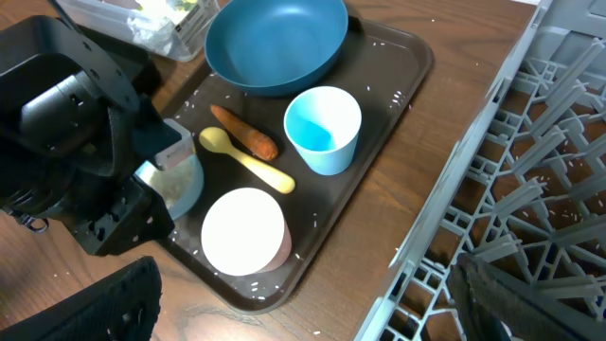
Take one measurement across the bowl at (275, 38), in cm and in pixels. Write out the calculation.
Physical size: about 18.8 cm
Opposite edges: (205, 48), (340, 48)
Apparent size = 340 - 205 = 135 px
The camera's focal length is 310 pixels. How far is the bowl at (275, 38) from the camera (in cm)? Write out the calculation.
Distance from the camera = focal length * physical size / apparent size = 310 * 18.8 / 135 = 43.2 cm
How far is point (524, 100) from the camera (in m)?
0.353
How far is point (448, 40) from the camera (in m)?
0.418
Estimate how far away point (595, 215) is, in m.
0.283
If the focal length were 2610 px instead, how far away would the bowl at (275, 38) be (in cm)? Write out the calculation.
Distance from the camera = focal length * physical size / apparent size = 2610 * 18.8 / 135 = 363.5 cm
